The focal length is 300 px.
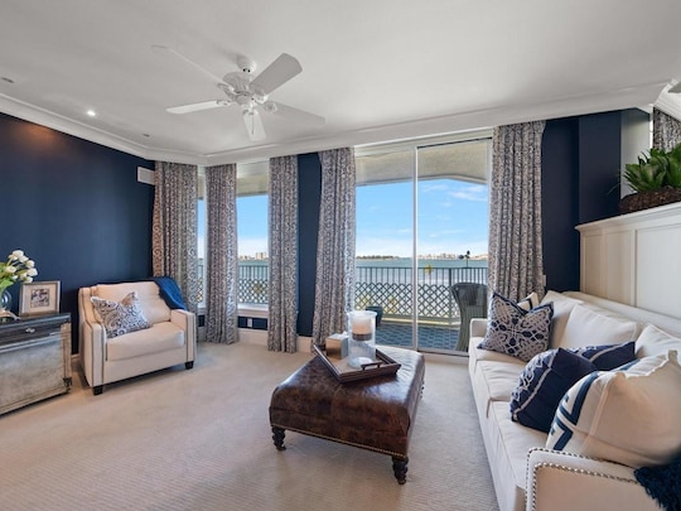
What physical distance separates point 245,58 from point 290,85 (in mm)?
461

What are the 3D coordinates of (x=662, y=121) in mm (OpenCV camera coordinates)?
(3134, -1303, 2809)

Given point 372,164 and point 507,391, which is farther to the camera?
point 372,164

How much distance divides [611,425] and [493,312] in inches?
64.4

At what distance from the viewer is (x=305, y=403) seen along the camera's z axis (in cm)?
180

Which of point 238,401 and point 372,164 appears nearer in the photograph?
point 238,401

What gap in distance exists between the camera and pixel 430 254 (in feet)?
12.8

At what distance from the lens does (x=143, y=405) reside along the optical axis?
2.55 metres

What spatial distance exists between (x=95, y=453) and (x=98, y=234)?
2653 mm

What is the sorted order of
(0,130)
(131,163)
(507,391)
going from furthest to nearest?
1. (131,163)
2. (0,130)
3. (507,391)

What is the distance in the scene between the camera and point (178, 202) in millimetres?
4278

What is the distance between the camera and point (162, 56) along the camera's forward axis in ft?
6.94

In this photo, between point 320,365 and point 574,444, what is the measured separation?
5.05ft

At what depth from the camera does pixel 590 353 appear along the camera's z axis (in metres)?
1.43

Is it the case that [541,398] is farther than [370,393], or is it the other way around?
[370,393]

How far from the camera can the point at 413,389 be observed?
6.18ft

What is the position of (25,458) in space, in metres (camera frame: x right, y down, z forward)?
(-1.95, 1.26, 1.89)

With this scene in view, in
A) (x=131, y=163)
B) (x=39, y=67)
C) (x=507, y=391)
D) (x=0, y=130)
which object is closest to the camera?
(x=507, y=391)

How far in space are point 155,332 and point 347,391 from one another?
239cm

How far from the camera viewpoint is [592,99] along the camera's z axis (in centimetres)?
266

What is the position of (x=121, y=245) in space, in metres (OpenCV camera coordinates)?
(-2.84, -0.14, 3.91)

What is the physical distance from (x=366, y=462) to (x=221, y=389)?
1617 millimetres

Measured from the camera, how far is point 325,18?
180 cm
